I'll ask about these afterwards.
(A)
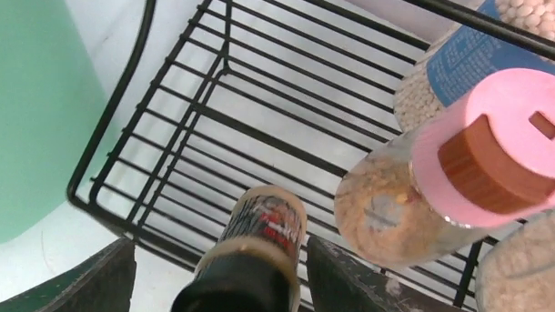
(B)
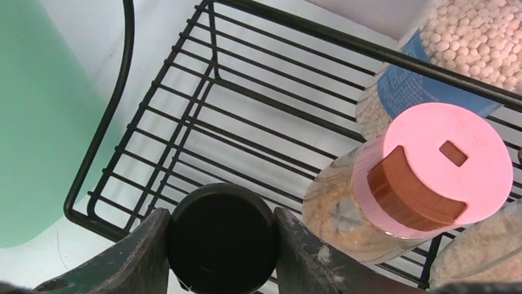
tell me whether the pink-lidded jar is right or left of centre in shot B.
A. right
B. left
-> A
